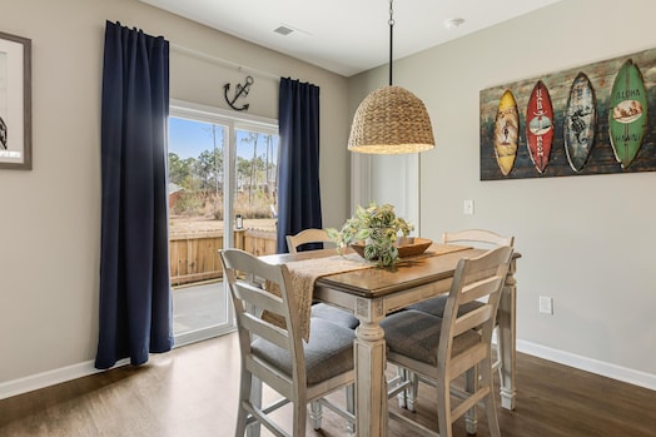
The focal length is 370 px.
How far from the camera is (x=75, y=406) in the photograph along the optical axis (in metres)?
2.18

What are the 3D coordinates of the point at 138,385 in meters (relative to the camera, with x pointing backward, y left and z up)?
(-2.42, 1.23, -1.08)

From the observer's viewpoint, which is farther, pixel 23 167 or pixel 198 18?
pixel 198 18

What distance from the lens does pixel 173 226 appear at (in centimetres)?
304

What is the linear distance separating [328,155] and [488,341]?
286 centimetres

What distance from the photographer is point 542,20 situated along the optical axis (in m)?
2.76

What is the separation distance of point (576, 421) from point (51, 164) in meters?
3.49

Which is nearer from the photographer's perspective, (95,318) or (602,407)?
(602,407)

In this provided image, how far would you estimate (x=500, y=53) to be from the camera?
3009 millimetres

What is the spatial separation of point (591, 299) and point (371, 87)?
9.59 ft

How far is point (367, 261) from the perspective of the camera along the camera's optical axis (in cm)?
183

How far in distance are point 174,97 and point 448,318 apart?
8.75ft

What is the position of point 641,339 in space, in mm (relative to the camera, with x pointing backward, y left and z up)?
(-2408, -2044, -788)

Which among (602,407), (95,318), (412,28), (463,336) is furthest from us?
(412,28)

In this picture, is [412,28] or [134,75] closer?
[134,75]

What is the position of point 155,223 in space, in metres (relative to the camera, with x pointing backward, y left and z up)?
(-2.77, 1.30, -0.03)

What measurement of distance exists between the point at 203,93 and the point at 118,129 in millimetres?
832

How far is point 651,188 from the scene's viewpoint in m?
2.34

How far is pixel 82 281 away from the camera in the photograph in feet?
8.31

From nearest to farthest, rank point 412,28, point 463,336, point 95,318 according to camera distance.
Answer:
point 463,336 < point 95,318 < point 412,28

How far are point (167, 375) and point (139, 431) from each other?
0.63 meters

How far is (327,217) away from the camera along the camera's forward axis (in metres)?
4.21

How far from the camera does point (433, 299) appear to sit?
7.33 ft
